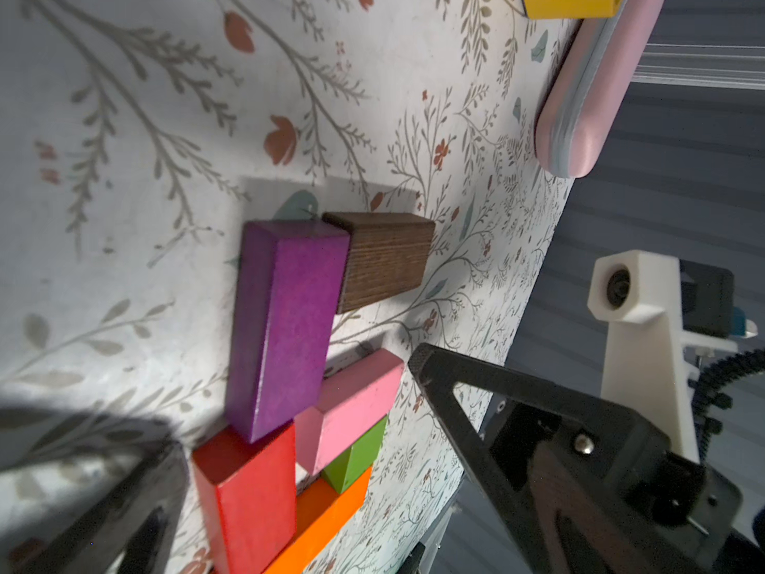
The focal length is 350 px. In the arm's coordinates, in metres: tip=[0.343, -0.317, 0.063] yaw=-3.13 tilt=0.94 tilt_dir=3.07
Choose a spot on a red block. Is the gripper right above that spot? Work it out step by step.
Red block: at (248, 497)
Where the gripper would land: (292, 407)
Gap right in the image ≈ -0.020 m
Gap up in the image ≈ -0.021 m
Image right, in the arm's axes = (cos(yaw), sin(yaw)) = (cos(-3.13), sin(-3.13)) = (-1.000, -0.012)
Image up, in the arm's axes = (-sin(yaw), cos(yaw)) = (0.012, -1.000)
Move = gap right · image right + gap up · image up = -0.020 · (-1.000, -0.012) + (-0.021) · (0.012, -1.000) = (0.020, 0.021) m
Target = tip + move = (0.343, -0.317) + (0.020, 0.021) = (0.363, -0.296) m
Length of the move = √(0.020² + 0.021²) = 0.029 m
Lined up (within 0.02 m)? 0.029 ≥ 0.02, so no
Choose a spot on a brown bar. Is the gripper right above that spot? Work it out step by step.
Brown bar: at (385, 263)
Where the gripper would land: (292, 407)
Gap right in the image ≈ 0.045 m
Gap up in the image ≈ 0.028 m
Image right, in the arm's axes = (cos(yaw), sin(yaw)) = (cos(-3.13), sin(-3.13)) = (-1.000, -0.012)
Image up, in the arm's axes = (-sin(yaw), cos(yaw)) = (0.012, -1.000)
Move = gap right · image right + gap up · image up = 0.045 · (-1.000, -0.012) + 0.028 · (0.012, -1.000) = (-0.045, -0.029) m
Target = tip + move = (0.343, -0.317) + (-0.045, -0.029) = (0.298, -0.346) m
Length of the move = √((-0.045)² + (-0.029)²) = 0.054 m
Lined up (within 0.02 m)? 0.054 ≥ 0.02, so no
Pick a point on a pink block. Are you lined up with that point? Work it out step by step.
Pink block: at (350, 409)
Where the gripper would land: (292, 407)
Gap right in the image ≈ 0.025 m
Gap up in the image ≈ -0.025 m
Image right, in the arm's axes = (cos(yaw), sin(yaw)) = (cos(-3.13), sin(-3.13)) = (-1.000, -0.012)
Image up, in the arm's axes = (-sin(yaw), cos(yaw)) = (0.012, -1.000)
Move = gap right · image right + gap up · image up = 0.025 · (-1.000, -0.012) + (-0.025) · (0.012, -1.000) = (-0.025, 0.025) m
Target = tip + move = (0.343, -0.317) + (-0.025, 0.025) = (0.318, -0.292) m
Length of the move = √((-0.025)² + 0.025²) = 0.035 m
Lined up (within 0.02 m)? 0.035 ≥ 0.02, so no
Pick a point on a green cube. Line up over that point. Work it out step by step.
Green cube: at (353, 458)
Where the gripper would land: (292, 407)
Gap right in the image ≈ 0.027 m
Gap up in the image ≈ -0.060 m
Image right, in the arm's axes = (cos(yaw), sin(yaw)) = (cos(-3.13), sin(-3.13)) = (-1.000, -0.012)
Image up, in the arm's axes = (-sin(yaw), cos(yaw)) = (0.012, -1.000)
Move = gap right · image right + gap up · image up = 0.027 · (-1.000, -0.012) + (-0.060) · (0.012, -1.000) = (-0.028, 0.060) m
Target = tip + move = (0.343, -0.317) + (-0.028, 0.060) = (0.315, -0.257) m
Length of the move = √((-0.028)² + 0.060²) = 0.066 m
Lined up to begin with (within 0.02 m)? 0.066 ≥ 0.02, so no
